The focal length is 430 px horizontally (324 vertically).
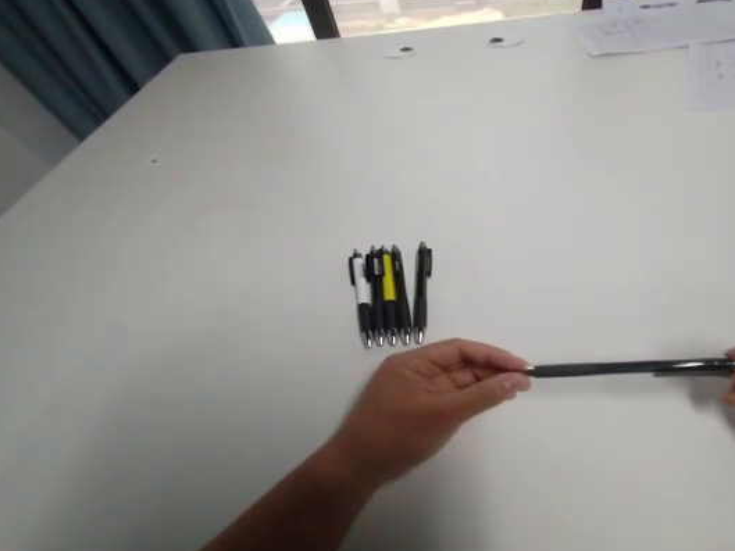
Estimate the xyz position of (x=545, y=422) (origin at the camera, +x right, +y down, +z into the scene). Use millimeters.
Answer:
(127, 140, 295)

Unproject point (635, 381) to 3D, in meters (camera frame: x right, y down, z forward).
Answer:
(0.197, 0.104, 0.294)

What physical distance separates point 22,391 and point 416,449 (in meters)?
0.356

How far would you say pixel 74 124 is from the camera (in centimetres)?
137.2

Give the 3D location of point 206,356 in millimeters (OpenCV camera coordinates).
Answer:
(-141, 97, 420)

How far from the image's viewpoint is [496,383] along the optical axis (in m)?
0.261

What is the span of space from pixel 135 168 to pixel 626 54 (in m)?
0.790

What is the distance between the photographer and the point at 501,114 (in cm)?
58.0

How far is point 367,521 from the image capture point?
29.2cm

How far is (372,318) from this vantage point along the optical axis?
381 millimetres

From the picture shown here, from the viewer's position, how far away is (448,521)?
27.4 centimetres

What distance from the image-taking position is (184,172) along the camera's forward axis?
66.5 centimetres

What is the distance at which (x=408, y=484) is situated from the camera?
0.297 m

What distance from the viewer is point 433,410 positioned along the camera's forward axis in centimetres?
25.4
